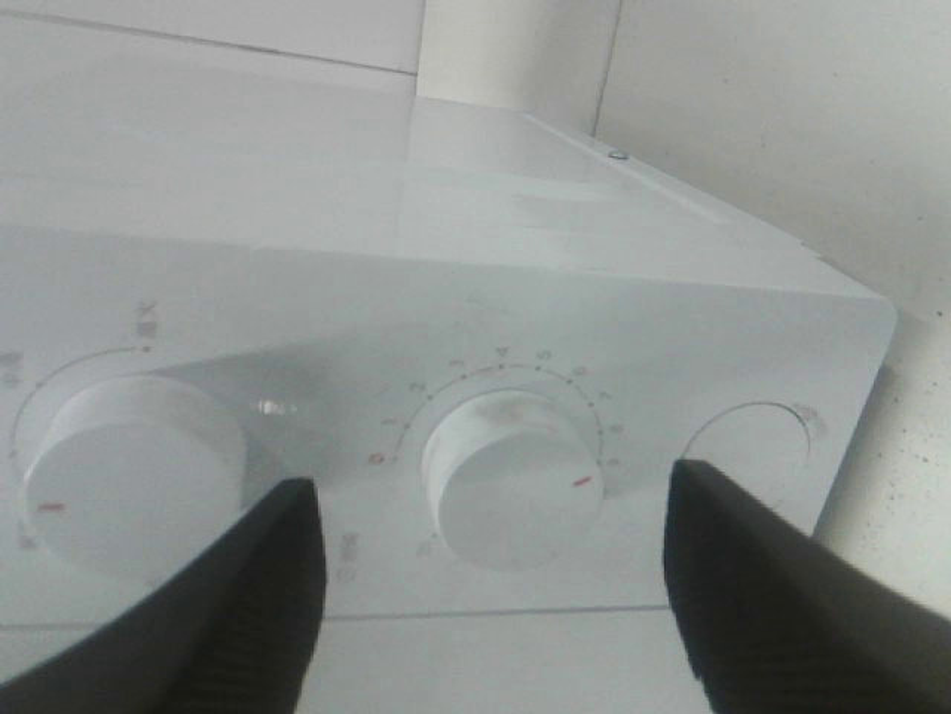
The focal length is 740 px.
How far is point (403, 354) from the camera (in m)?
0.149
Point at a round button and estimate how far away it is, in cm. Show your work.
Pixel: (510, 472)
Opposite edges: (458, 406), (557, 555)
Size in the image = sqrt((557 - 458)**2 + (555 - 406)**2) = 179 px
Physical size ~ 3.9 cm
Distance from the camera = focal length * physical size / size in the image = 740 * 3.9 / 179 = 16.1 cm
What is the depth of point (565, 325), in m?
0.155
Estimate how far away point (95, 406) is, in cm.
13.2
